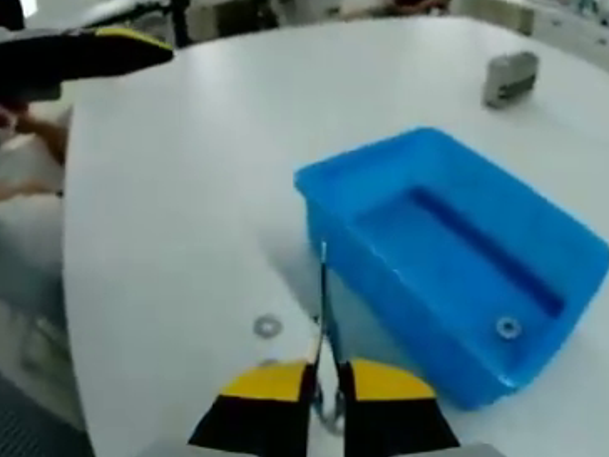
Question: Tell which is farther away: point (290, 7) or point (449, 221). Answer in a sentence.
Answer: Point (290, 7) is the farther one.

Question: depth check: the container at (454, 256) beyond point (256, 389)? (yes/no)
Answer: Yes.

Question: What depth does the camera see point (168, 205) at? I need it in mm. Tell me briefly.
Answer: Somewhere near 274 mm.

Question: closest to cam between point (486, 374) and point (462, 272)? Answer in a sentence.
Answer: That's point (486, 374).

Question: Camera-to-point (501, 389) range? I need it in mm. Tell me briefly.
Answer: 114 mm from the camera.

